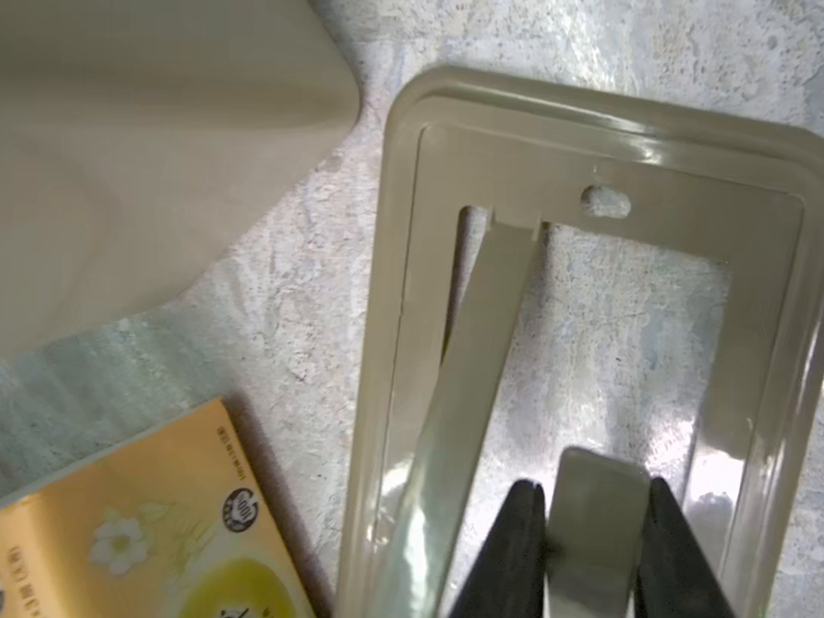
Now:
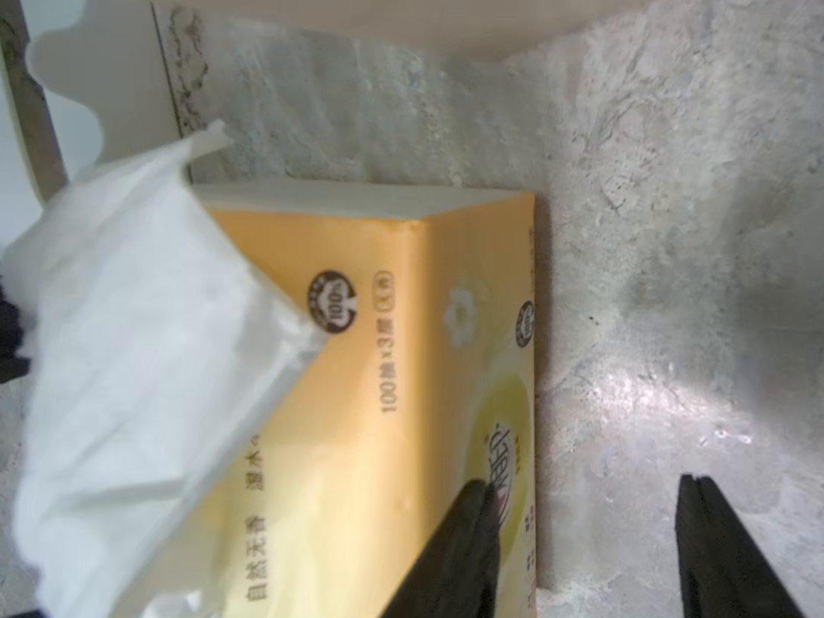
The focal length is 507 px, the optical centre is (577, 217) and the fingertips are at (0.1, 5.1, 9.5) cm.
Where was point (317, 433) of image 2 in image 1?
out of view
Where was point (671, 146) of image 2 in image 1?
[320, 317]
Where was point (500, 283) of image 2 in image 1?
[181, 493]
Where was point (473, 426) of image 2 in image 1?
out of view
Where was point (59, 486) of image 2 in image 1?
out of view
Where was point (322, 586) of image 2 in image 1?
out of view
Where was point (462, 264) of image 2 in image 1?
[110, 501]
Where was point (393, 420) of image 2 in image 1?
out of view
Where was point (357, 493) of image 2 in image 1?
out of view
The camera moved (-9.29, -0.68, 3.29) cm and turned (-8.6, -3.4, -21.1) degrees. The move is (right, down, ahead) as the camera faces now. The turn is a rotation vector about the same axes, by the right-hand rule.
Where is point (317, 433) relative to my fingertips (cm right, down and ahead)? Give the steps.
Same point in image 1: out of view, so can't triangulate
Depth by eye ≈ 10.1 cm
Right of the camera ≈ -5.2 cm
Down from the camera ≈ 4.0 cm
Offset = (right, down, depth) - fingertips = (-5.2, 4.0, 10.1) - (0.1, 5.1, 9.5) = (-5.3, -1.1, 0.6) cm
Between the fingers? no
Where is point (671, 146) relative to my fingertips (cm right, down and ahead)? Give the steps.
Same point in image 1: (320, 317)
Lens distortion: small
With the camera's turn undone = (320, 317) rotated by (8.6, 3.4, 21.1) degrees = (353, 150)
Shift in x = 353 - 671 = -318 px
Pixels from centre = 353 - 577 = -224 px
Depth = (focal length × move right - pixels from centre × move ahead) / shift = (507 × (-9.29) - (-224) × 3.29) / (-318) = (-4710.03 - (-736.96)) / (-318) = -3973.07 / (-318) = 12.5 cm
Right of the camera ≈ 2.3 cm
Down from the camera ≈ -1.6 cm
Offset = (right, down, depth) - fingertips = (2.3, -1.6, 12.5) - (0.1, 5.1, 9.5) = (2.2, -6.7, 3.0) cm
Between the fingers? no
